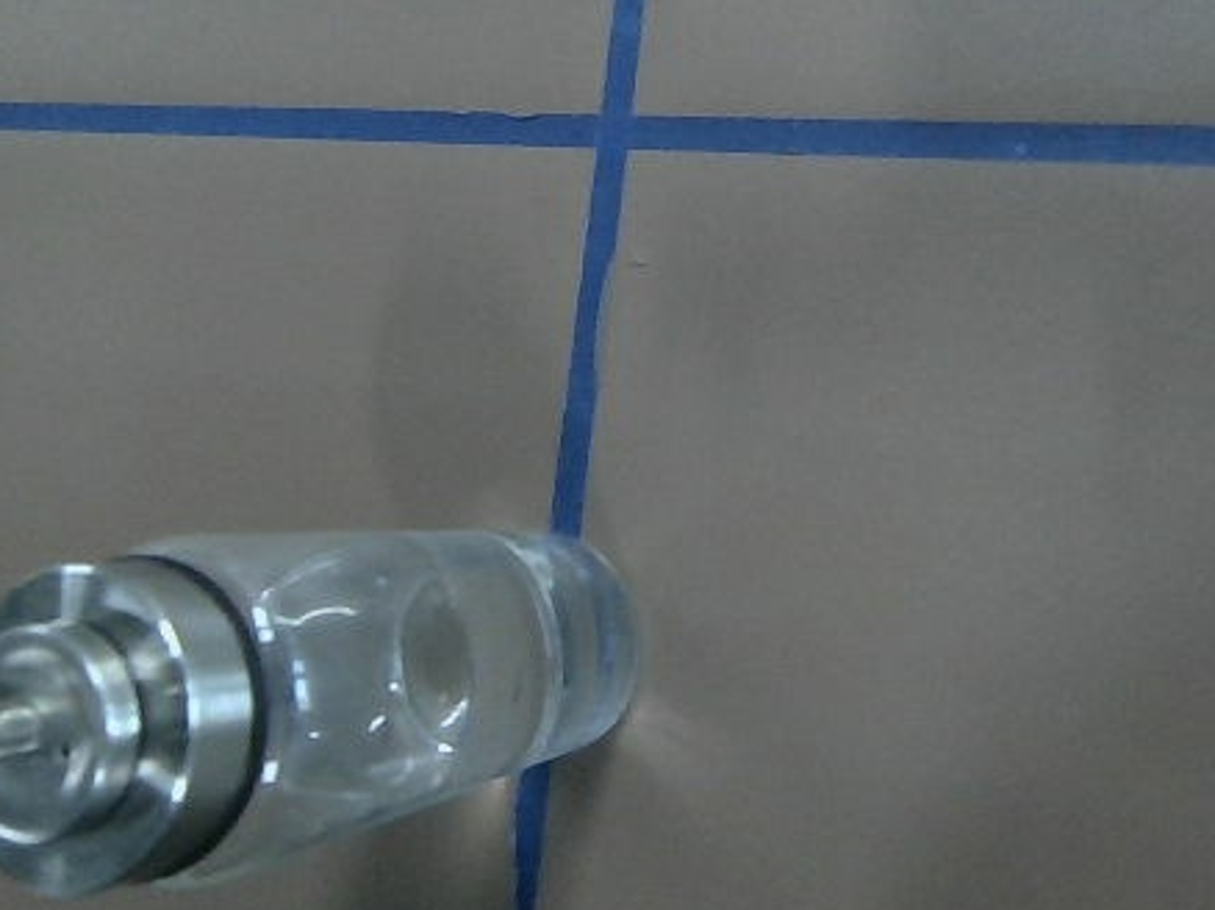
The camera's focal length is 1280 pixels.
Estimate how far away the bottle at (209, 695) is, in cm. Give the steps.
True size ≈ 5.9 cm
Edge pixels: (169, 539), (253, 866)
Apparent size = √((253 − 169)² + (866 − 539)²) = 338 px
Distance = focal length × true size / apparent size = 1280 × 5.9 / 338 = 22.3 cm
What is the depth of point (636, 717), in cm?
34.5
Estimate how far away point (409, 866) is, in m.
0.360
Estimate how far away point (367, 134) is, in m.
0.395
